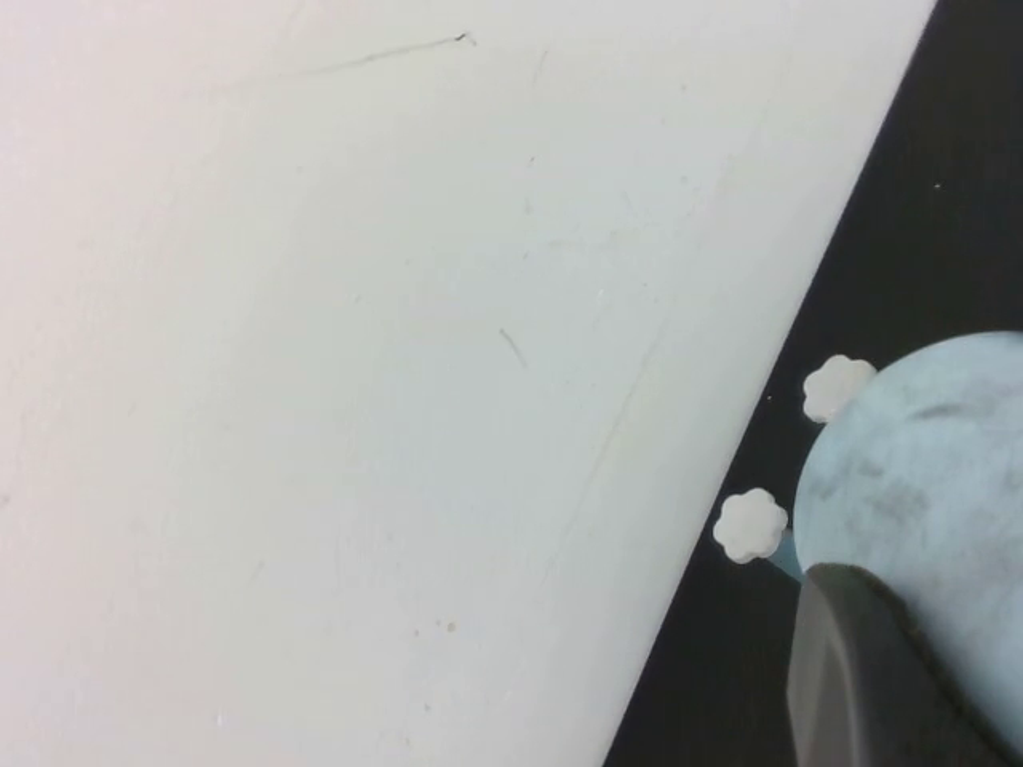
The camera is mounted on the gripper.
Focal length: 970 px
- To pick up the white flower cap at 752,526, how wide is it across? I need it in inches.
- Close to 1.1 in.
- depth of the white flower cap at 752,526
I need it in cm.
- Roughly 40.5 cm from the viewpoint.
